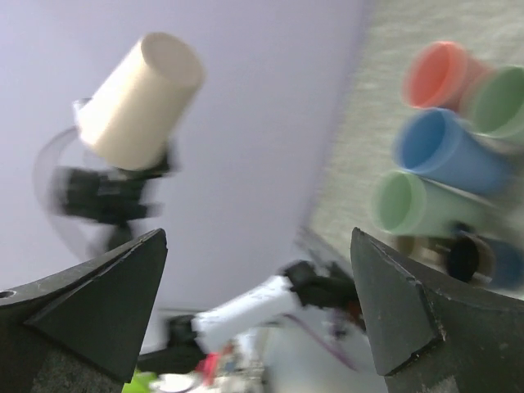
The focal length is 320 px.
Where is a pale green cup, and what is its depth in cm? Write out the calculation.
Pixel: (428, 208)
Endpoints: (417, 236), (438, 185)
Span in the image = √((438 − 417)² + (236 − 185)²) = 55 px
True span ≈ 7.0 cm
Distance = focal length × true span ÷ span in the image = 320 × 7.0 ÷ 55 = 40.7 cm
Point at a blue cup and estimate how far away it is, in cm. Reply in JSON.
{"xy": [435, 149], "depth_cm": 43.0}
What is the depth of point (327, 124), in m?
0.879
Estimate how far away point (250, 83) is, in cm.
80.0
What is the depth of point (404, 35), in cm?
68.8
